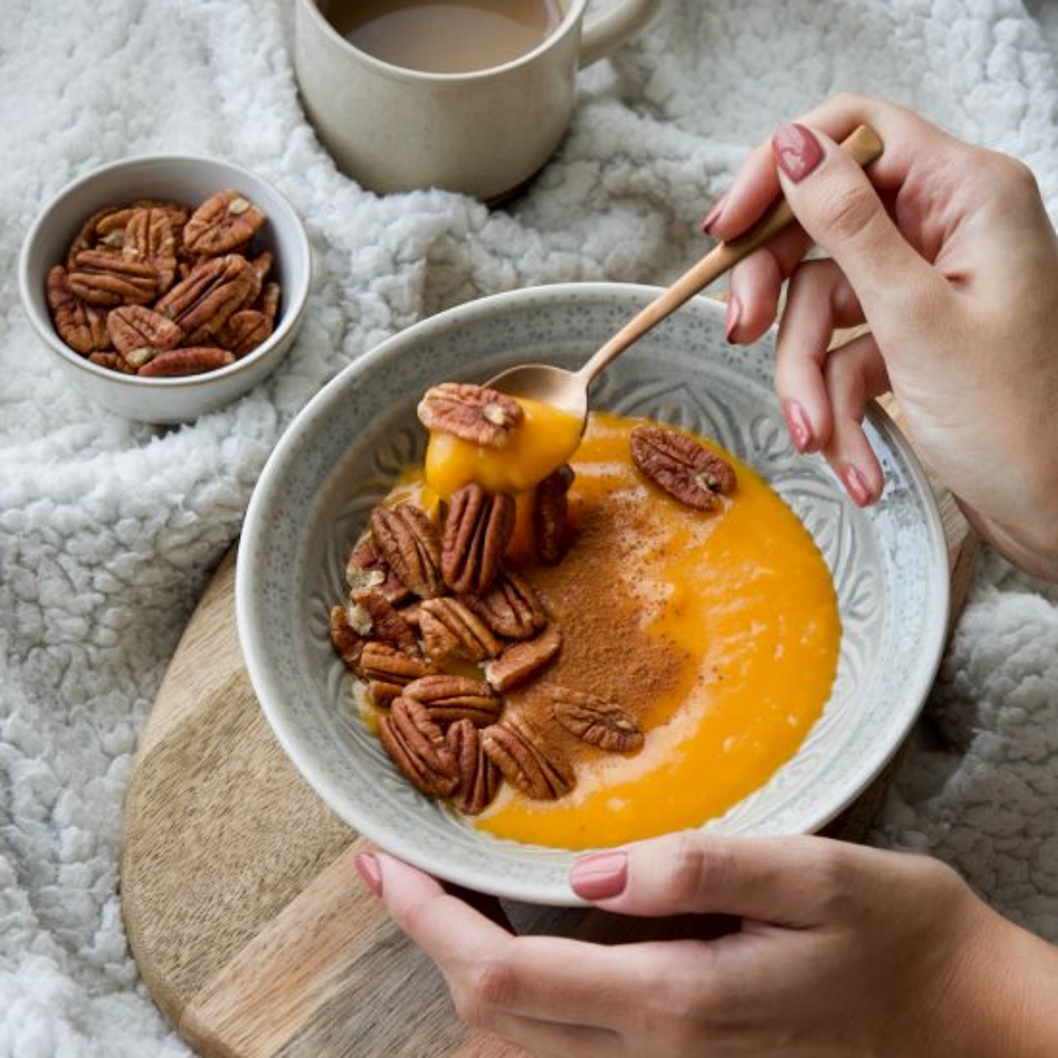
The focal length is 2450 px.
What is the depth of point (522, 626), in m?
0.624
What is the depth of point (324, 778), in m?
0.590
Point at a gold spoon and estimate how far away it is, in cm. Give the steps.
Position in the image: (662, 306)
Edge pixels: (508, 395), (878, 141)
Size in the image = √((878 − 508)² + (395 − 141)²) = 449 px
True size ≈ 11.9 cm
Depth = focal length × true size ÷ size in the image = 2450 × 11.9 ÷ 449 = 64.9 cm
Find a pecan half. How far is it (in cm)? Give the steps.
Position in the image: (476, 537)
Edge pixels: (462, 593), (485, 491)
Size in the image = √((485 − 462)² + (593 − 491)²) = 105 px
True size ≈ 2.7 cm
Depth = focal length × true size ÷ size in the image = 2450 × 2.7 ÷ 105 = 63.0 cm
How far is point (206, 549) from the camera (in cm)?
68.4
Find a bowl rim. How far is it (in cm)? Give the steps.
Position in the image: (293, 733)
Edge pixels: (235, 578), (945, 612)
Size in the image = √((945 − 235)² + (612 − 578)²) = 711 px
True size ≈ 17.5 cm
Depth = focal length × true size ÷ size in the image = 2450 × 17.5 ÷ 711 = 60.3 cm
